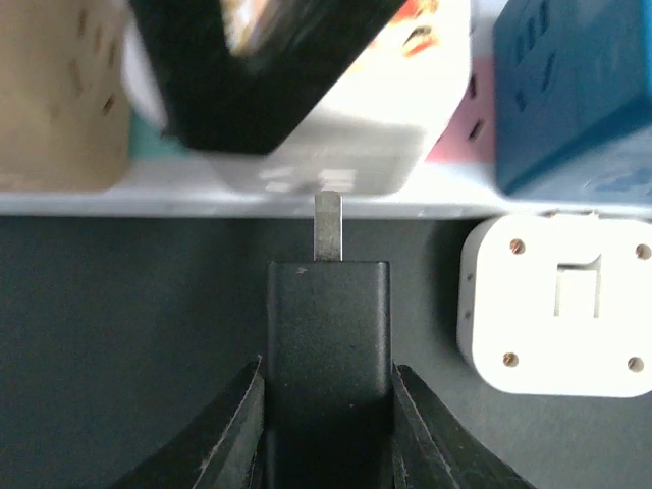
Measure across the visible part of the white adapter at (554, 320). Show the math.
Physical span: about 5.7 cm
Edge pixels: (554, 215), (554, 394)
Apparent span = 394 - 215 = 179 px
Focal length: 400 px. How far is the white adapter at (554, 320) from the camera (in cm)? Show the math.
Depth = focal length * physical span / apparent span = 400 * 5.7 / 179 = 12.7 cm
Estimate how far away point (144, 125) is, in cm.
12.1
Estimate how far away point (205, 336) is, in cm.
14.3
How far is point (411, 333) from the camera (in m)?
0.143
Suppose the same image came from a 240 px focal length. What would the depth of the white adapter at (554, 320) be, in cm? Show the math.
Depth = focal length * physical span / apparent span = 240 * 5.7 / 179 = 7.6 cm
